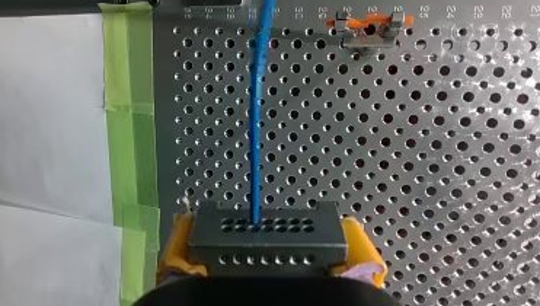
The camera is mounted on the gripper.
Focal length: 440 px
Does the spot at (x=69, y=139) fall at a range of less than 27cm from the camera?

nope

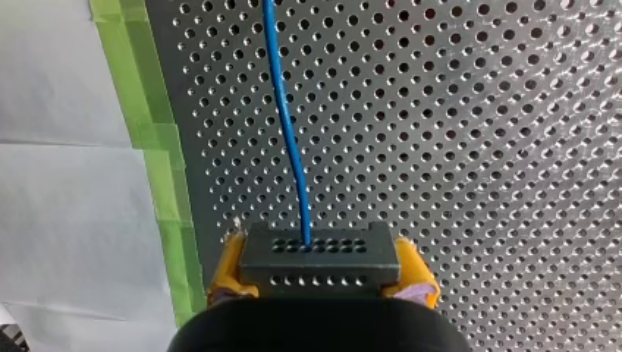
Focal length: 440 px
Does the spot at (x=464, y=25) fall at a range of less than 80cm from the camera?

yep

